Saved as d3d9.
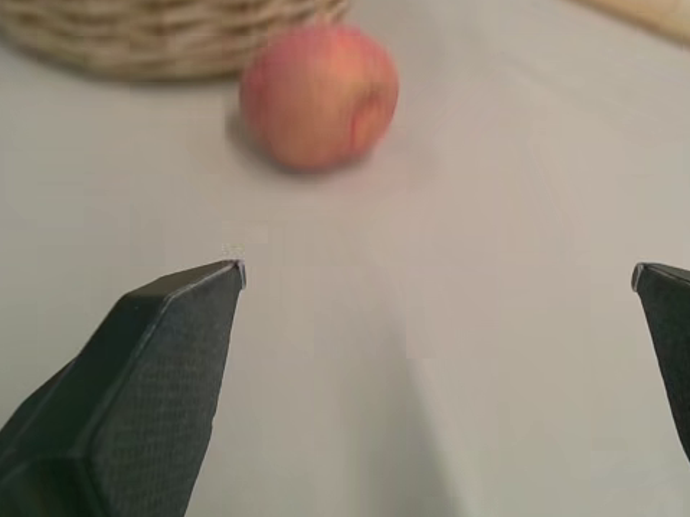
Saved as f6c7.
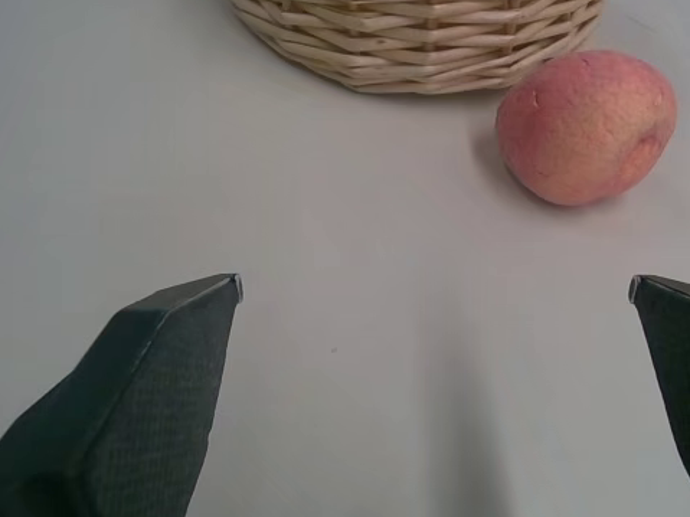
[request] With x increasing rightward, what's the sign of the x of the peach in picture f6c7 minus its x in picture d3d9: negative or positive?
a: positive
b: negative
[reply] a
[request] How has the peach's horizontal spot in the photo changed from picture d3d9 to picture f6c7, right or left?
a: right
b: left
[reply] a
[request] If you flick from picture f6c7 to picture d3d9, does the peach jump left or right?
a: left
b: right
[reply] a
